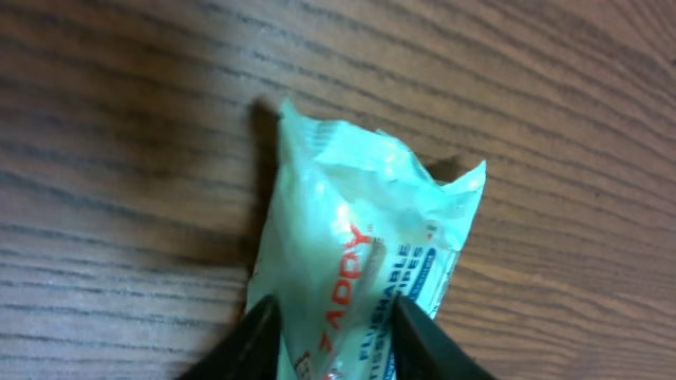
**How much space is there between your fingertips and the teal wipes packet at (370, 223) (cm)?**
~3.1cm

